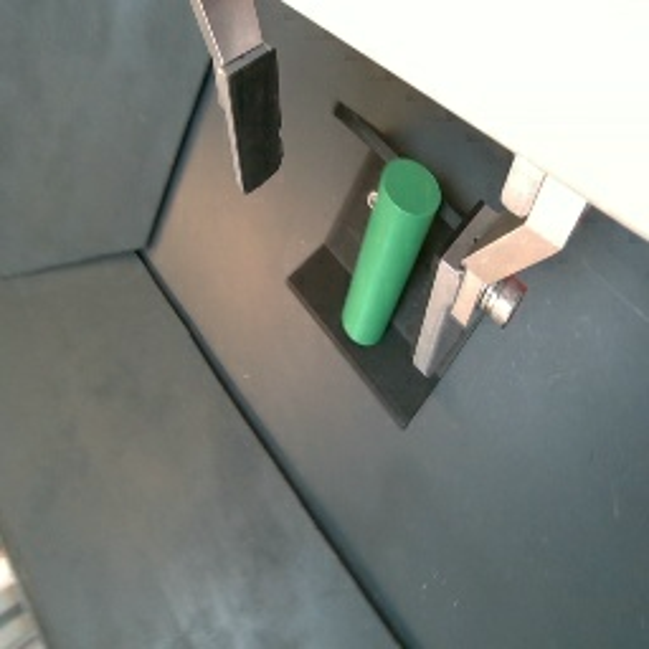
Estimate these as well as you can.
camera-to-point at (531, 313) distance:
25 cm
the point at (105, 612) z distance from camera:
32 cm
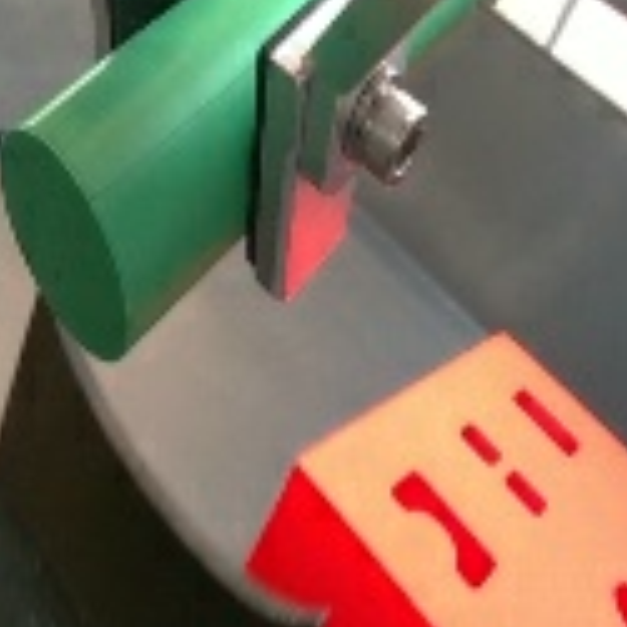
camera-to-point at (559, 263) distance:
59 cm
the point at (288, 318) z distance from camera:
47 cm
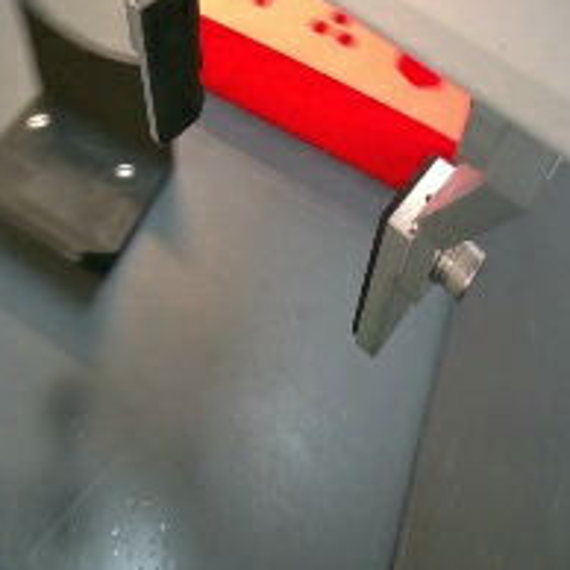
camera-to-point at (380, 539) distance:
24 cm
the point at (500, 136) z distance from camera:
9 cm
